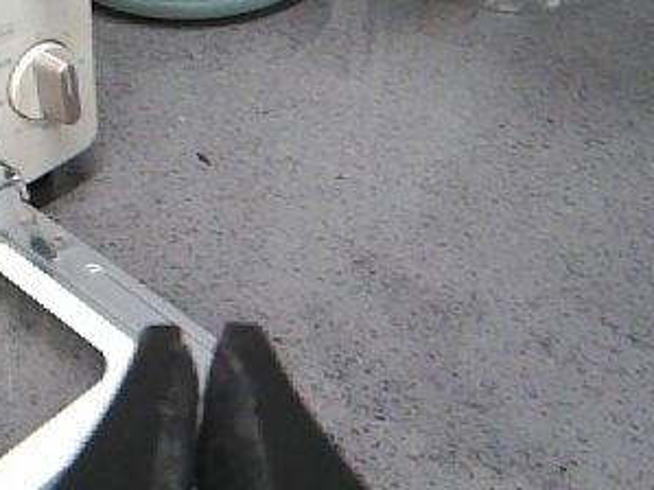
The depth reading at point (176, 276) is 0.483m.
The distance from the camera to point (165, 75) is 0.611m.
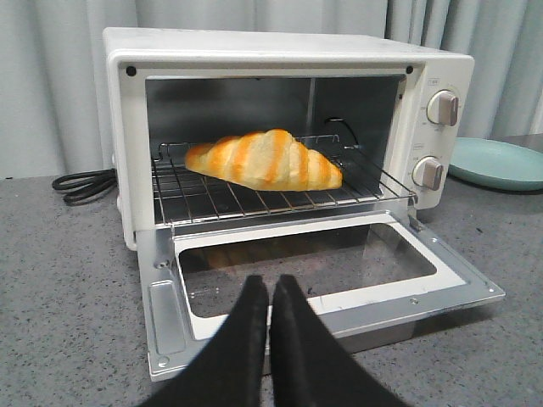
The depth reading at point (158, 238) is 0.389m.
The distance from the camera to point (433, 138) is 0.455m.
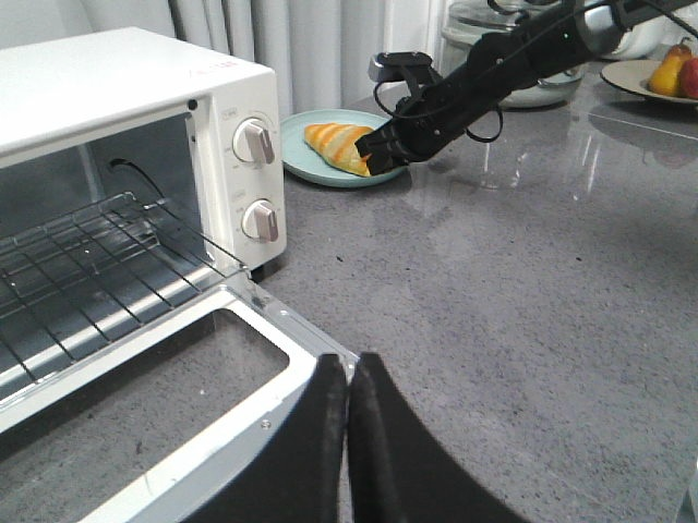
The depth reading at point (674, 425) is 0.384m.
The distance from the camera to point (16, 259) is 0.480m.
